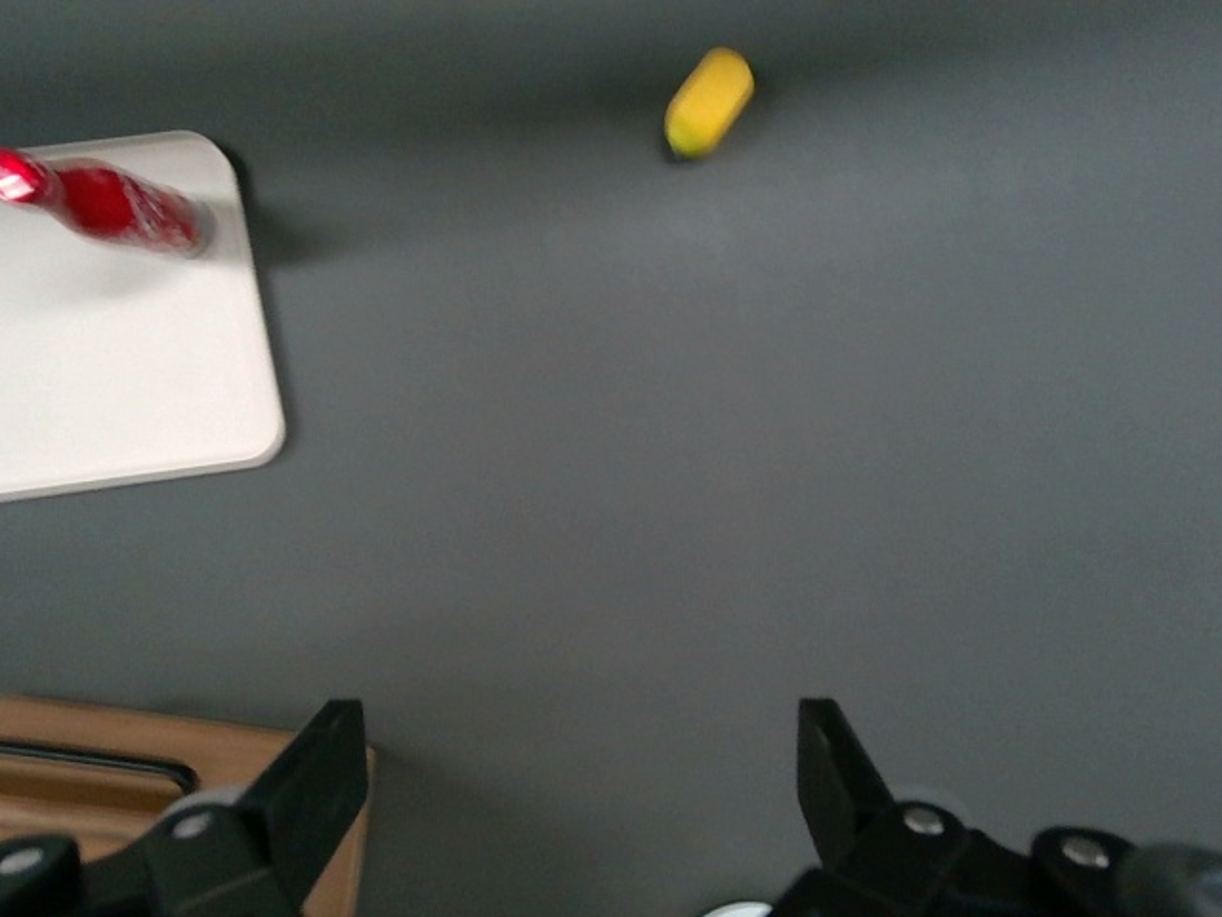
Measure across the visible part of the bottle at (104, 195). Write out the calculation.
Real size ≈ 4.6 cm
Endpoints: (88, 236), (115, 168)
Size in pixels = sqrt((115 - 88)^2 + (236 - 168)^2) = 73 px
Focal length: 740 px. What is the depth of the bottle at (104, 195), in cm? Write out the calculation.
Depth = focal length * real size / size in pixels = 740 * 4.6 / 73 = 46.6 cm
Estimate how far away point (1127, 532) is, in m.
0.69
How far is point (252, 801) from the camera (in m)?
0.11
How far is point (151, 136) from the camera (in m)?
0.58
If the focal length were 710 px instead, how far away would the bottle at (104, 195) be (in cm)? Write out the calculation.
Depth = focal length * real size / size in pixels = 710 * 4.6 / 73 = 44.7 cm
